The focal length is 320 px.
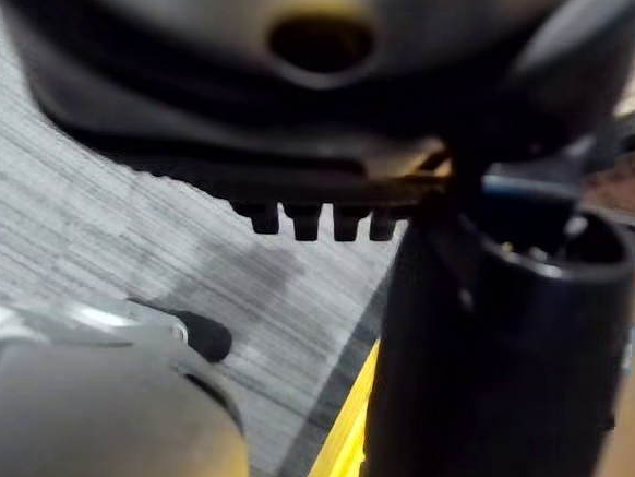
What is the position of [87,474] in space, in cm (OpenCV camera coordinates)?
(-5.0, 5.2, 7.1)

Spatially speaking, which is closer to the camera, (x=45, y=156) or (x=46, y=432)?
(x=46, y=432)

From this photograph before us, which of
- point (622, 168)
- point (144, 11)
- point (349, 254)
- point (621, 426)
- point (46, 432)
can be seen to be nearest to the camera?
point (144, 11)

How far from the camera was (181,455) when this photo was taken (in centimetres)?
9.8

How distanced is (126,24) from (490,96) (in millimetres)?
46

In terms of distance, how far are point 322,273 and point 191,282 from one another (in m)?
0.26

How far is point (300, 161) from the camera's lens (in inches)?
2.17

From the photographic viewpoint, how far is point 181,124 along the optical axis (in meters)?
0.05

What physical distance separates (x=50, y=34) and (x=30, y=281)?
639mm

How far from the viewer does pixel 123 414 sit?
9.0 centimetres

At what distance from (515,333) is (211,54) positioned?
0.05 meters

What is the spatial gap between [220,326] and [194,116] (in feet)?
2.00

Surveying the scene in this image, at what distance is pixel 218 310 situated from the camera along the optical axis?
0.61 meters

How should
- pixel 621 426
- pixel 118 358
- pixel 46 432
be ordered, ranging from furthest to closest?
1. pixel 621 426
2. pixel 118 358
3. pixel 46 432

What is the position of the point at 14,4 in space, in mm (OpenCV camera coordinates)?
(-35, -27, 39)

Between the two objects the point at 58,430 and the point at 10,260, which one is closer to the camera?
the point at 58,430

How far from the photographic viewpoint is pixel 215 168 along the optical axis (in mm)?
59

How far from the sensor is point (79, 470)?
70mm

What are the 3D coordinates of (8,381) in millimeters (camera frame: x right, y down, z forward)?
(-71, 33, 75)

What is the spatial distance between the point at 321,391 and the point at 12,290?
0.56 m

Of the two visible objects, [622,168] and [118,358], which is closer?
[118,358]

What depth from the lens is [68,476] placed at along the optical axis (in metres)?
0.07

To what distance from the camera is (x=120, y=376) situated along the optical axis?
101 mm
